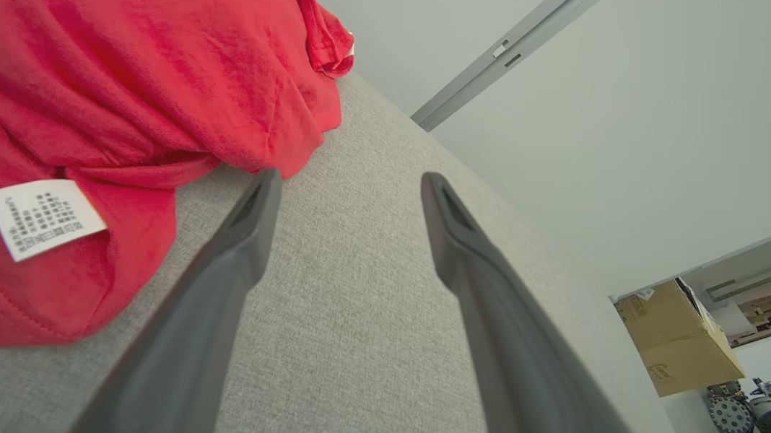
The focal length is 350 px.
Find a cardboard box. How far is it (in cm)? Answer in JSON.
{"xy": [678, 337], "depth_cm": 97.2}
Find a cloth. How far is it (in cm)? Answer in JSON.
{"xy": [94, 74], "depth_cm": 13.0}
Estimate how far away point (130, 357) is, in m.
0.056
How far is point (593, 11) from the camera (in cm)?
62.8
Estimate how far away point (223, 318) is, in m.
0.067
